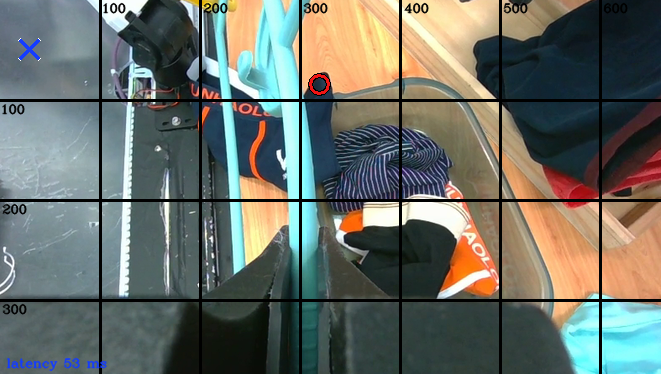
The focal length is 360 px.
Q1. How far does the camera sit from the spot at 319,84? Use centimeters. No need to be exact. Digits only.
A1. 48

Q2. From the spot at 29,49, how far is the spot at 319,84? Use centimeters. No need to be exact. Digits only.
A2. 54

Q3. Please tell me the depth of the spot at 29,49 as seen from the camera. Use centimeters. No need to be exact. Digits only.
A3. 61

